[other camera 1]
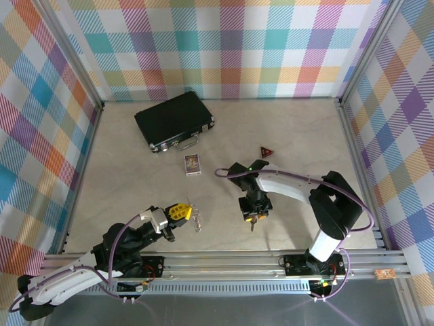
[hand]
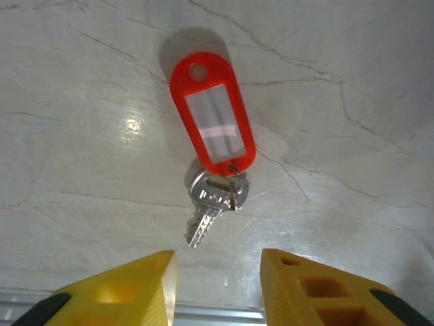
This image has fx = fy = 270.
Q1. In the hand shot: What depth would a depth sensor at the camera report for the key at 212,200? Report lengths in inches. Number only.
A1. 4.8

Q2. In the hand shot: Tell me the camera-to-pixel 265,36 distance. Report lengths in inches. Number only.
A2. 3.2

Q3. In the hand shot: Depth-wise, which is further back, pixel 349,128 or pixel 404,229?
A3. pixel 404,229

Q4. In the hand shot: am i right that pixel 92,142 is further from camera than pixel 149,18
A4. Yes

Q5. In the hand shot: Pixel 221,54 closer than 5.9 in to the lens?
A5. Yes

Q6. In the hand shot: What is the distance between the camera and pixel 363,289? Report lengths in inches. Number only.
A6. 2.5

